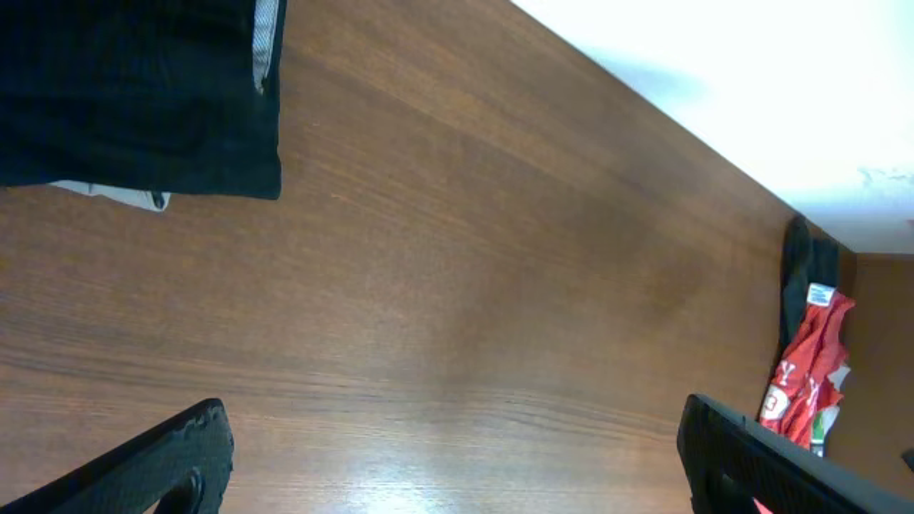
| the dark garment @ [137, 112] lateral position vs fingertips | Left 19 centimeters |
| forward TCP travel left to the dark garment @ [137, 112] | 21 centimeters |
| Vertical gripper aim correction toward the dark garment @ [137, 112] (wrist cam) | Up |
